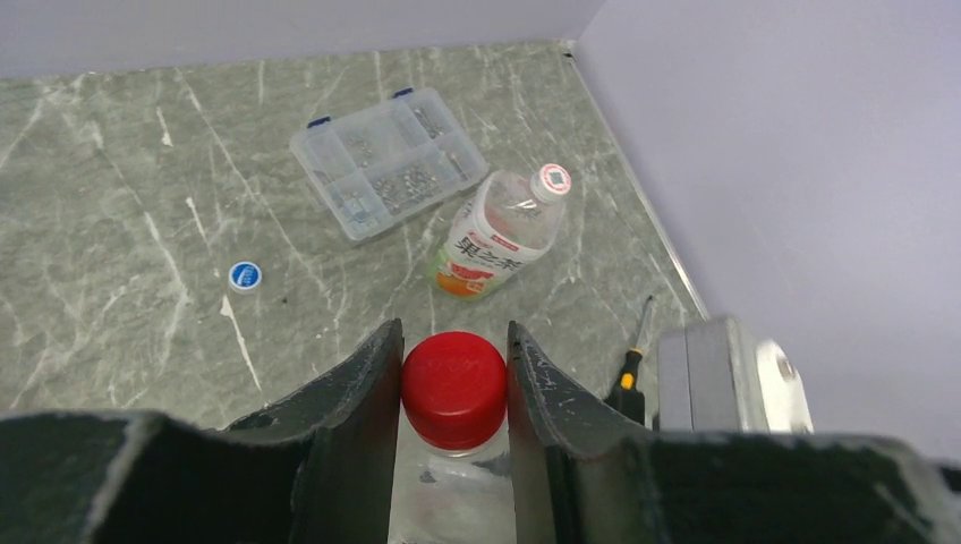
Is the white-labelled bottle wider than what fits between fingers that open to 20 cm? Nope.
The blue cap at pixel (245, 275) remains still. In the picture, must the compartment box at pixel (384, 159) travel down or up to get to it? Down.
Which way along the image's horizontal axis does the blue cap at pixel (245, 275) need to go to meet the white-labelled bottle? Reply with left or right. Right.
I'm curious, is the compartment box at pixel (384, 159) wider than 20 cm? Nope.
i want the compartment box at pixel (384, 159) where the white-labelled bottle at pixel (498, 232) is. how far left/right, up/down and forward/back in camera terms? 12.4 cm to the right, 9.4 cm down and 12.3 cm back.
